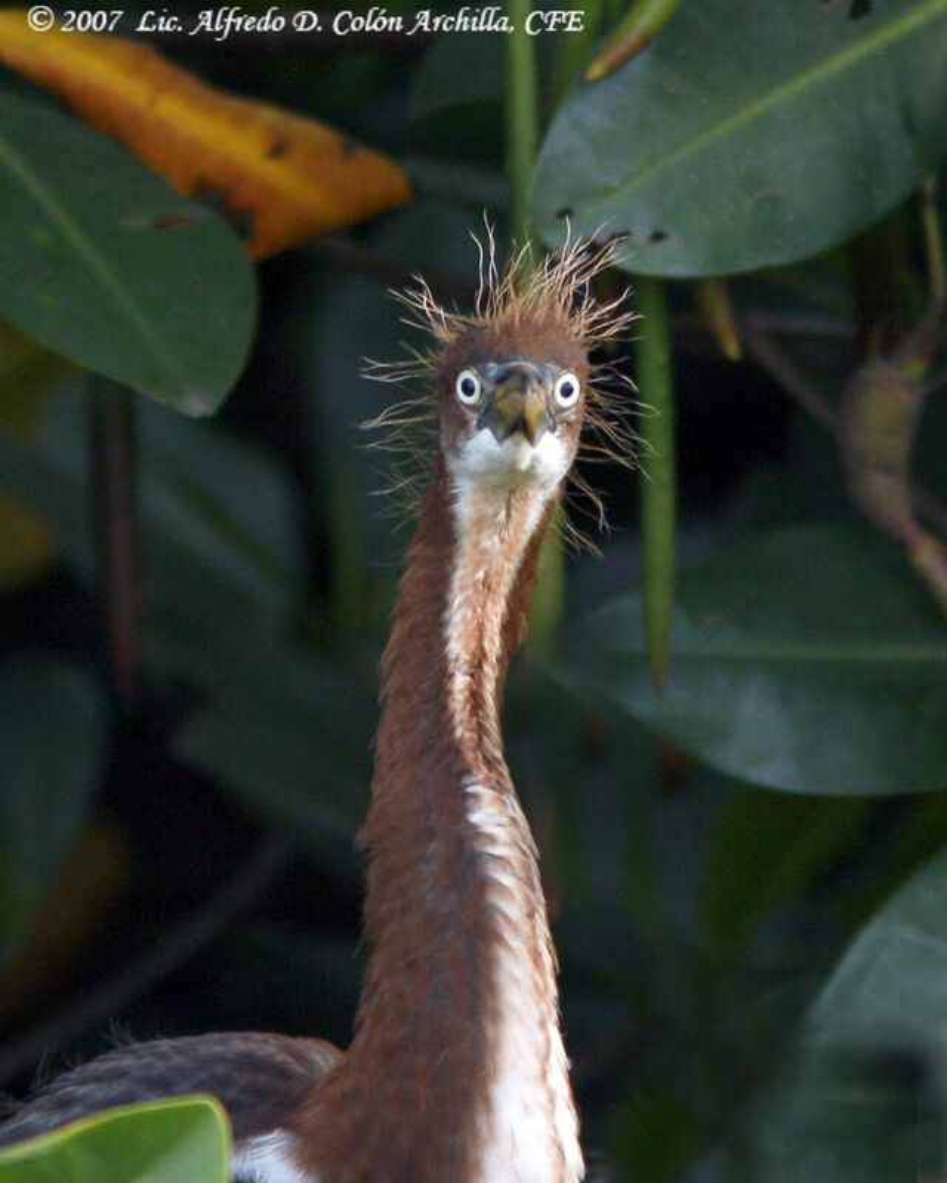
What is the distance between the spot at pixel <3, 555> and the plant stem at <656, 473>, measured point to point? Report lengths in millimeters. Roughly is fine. approx. 354 mm
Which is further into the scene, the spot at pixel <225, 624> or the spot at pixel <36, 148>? the spot at pixel <225, 624>
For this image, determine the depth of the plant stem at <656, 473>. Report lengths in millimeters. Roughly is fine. approx. 630 mm
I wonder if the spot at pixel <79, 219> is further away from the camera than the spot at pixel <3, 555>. no
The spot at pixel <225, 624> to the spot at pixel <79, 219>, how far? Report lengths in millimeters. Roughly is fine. approx. 235 mm
